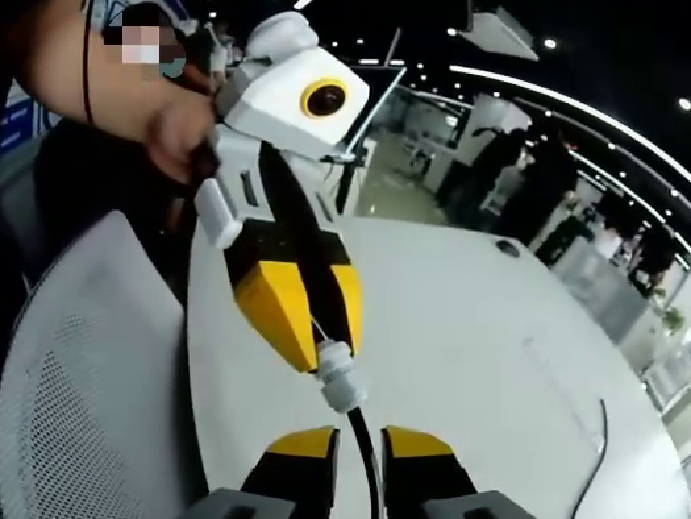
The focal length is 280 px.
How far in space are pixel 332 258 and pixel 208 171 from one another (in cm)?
7.6

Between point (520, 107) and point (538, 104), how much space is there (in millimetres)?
370

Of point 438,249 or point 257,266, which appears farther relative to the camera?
point 438,249

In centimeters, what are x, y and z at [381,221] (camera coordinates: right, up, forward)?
(9.0, 9.7, 70.7)

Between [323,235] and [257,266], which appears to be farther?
[323,235]

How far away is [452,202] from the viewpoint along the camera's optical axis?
3180 millimetres

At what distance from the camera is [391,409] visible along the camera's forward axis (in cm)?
28.3

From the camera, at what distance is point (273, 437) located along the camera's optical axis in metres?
0.221

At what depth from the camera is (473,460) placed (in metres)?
0.240

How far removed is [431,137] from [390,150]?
801mm

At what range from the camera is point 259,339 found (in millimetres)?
316

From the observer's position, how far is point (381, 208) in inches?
115.03

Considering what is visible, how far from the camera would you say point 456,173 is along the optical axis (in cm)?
323.3

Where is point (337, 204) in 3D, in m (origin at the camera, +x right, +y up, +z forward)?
(-0.023, 0.162, 0.815)

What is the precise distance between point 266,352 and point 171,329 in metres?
0.121

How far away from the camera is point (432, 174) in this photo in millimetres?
3859

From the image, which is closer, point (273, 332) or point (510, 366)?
point (273, 332)

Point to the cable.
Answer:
(373, 480)
